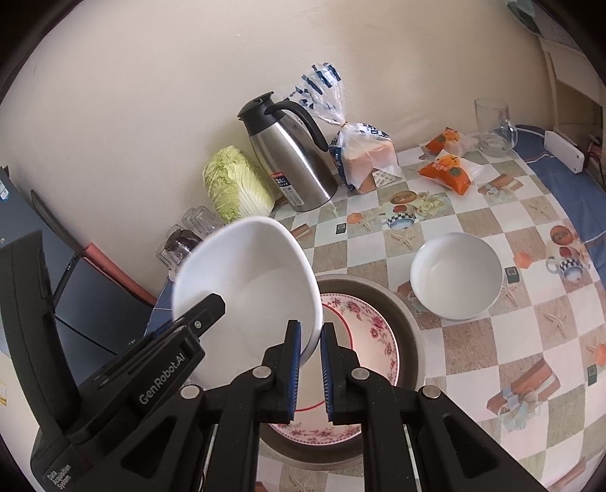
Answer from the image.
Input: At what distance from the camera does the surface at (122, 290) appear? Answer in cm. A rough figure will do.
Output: 118 cm.
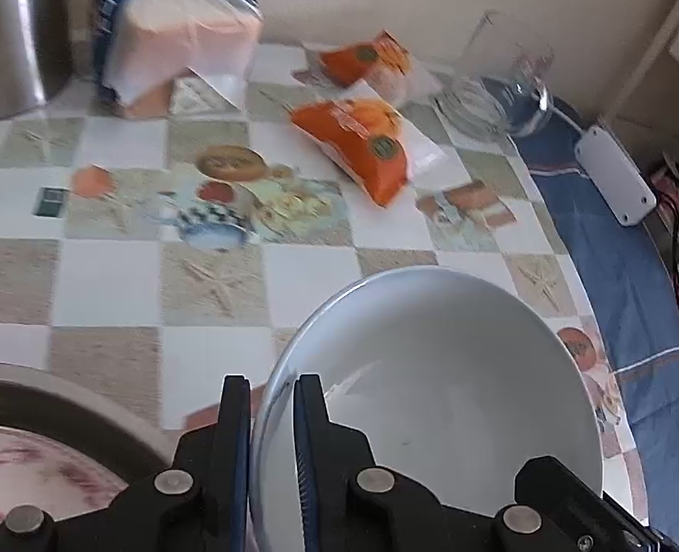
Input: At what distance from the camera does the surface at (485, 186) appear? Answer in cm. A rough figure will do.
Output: 42 cm.
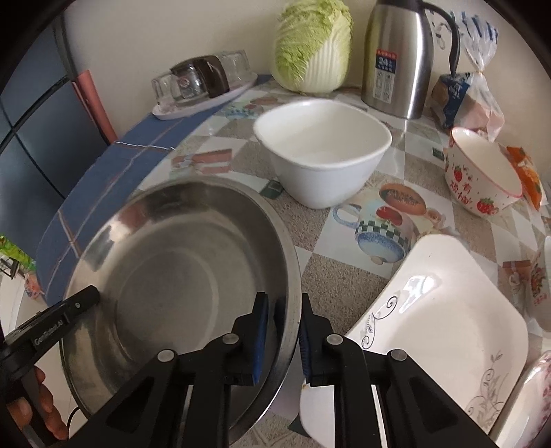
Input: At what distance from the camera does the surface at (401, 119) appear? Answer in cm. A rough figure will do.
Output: 27 cm.
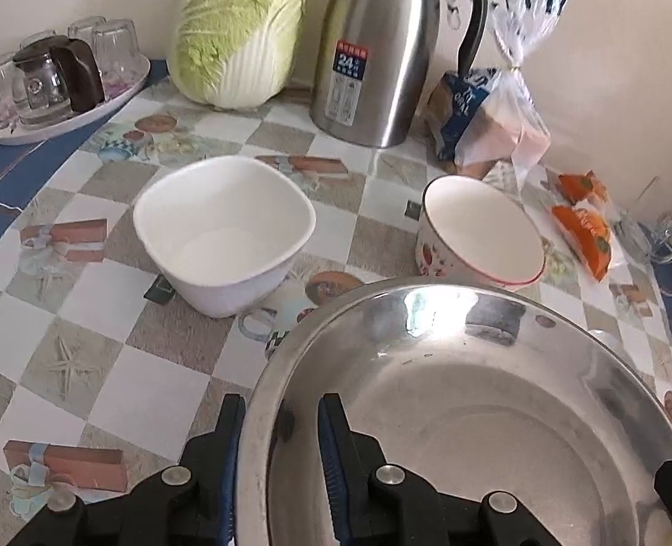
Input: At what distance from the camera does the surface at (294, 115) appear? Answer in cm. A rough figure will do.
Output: 43 cm.
